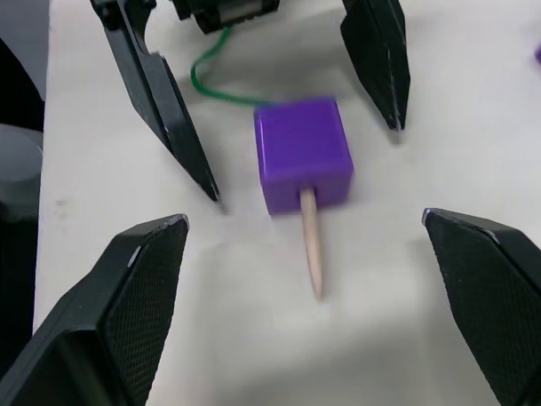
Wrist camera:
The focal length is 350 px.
Q1. checking depth order, the surface at column 231, row 322 or the surface at column 4, row 245 nearer the camera? Answer in a sentence.
A1. Pretty sure it's the surface at column 231, row 322.

Q2. What is the distance between the surface at column 231, row 322 and the surface at column 416, row 144, measured point to point in inches? Tell me briefly.
A2. Best guess: 3.9 in.

Q3. Let me know the depth of the surface at column 343, row 190. Answer in inches. Tell me briefly.
A3. Looks like 4.8 in.

